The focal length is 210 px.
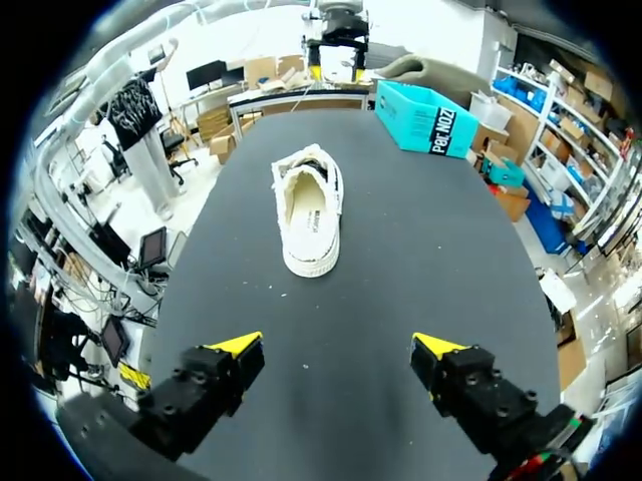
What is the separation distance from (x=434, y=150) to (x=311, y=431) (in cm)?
65.8

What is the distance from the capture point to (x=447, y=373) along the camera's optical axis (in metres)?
0.062

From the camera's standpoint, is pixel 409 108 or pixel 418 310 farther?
pixel 409 108

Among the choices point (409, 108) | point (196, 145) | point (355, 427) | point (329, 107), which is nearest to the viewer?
point (355, 427)

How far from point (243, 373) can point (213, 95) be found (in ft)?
9.974

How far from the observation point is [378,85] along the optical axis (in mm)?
564

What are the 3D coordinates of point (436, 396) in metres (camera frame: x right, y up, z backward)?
(0.041, -0.057, -0.064)

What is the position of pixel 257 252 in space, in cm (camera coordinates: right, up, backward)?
(-11.9, 0.7, -30.8)

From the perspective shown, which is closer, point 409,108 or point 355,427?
point 355,427

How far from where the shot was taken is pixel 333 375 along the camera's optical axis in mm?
214

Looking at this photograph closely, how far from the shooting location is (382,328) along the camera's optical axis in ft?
0.805

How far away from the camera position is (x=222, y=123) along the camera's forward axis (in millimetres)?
2175

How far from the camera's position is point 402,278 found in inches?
11.20

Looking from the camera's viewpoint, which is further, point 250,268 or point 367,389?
point 250,268

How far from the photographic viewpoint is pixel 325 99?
1.155m

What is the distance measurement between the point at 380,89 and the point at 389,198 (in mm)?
512

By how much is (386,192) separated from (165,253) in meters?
1.074

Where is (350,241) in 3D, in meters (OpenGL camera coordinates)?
(0.024, 0.024, -0.320)

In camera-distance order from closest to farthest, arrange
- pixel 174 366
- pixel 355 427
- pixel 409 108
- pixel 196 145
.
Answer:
pixel 355 427 → pixel 174 366 → pixel 409 108 → pixel 196 145

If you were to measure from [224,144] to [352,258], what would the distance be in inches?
77.90

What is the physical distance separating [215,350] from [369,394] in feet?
0.649

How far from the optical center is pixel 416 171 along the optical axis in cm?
43.8

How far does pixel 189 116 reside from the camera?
87.40 inches
